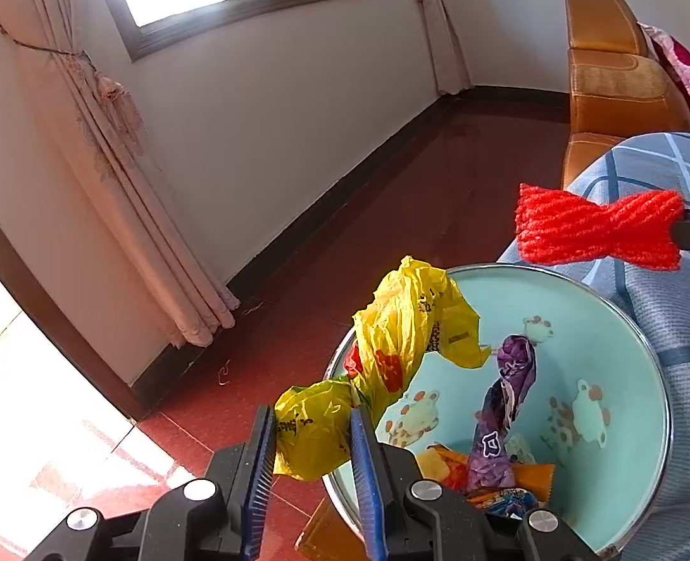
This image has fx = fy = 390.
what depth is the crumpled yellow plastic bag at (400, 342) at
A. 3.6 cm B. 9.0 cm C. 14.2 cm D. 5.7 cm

C. 14.2 cm

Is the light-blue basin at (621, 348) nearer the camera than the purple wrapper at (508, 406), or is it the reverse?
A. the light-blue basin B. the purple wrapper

A. the light-blue basin

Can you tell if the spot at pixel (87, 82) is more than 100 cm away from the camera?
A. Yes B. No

B. No

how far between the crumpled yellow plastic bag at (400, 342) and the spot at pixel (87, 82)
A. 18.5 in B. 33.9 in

B. 33.9 in

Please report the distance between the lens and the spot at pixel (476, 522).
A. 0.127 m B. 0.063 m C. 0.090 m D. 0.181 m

B. 0.063 m

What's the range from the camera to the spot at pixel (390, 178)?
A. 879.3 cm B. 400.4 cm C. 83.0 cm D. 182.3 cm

D. 182.3 cm

